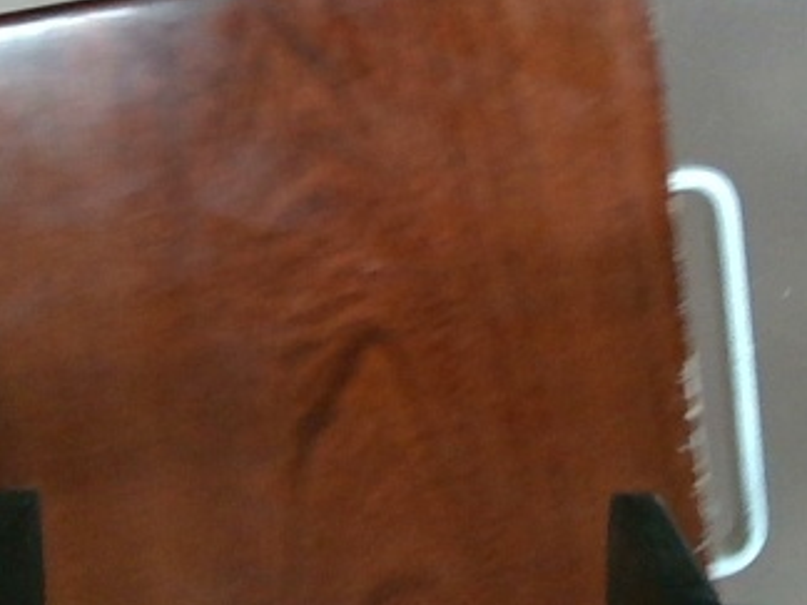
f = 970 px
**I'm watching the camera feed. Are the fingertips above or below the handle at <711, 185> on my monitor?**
below

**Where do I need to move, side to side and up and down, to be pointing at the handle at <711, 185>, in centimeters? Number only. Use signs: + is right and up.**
(18.3, 2.8)

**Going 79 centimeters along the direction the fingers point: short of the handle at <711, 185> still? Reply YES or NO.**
NO

